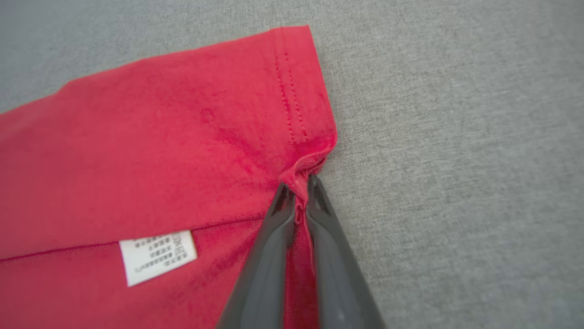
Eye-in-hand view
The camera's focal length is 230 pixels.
Straight-line distance, the red hem at column 299, row 187 to the white label at column 157, row 256: 0.06 m.
The depth of the red hem at column 299, row 187 is 0.09 m.
The estimated depth of the white label at column 157, row 256 from the camera is 0.09 m.
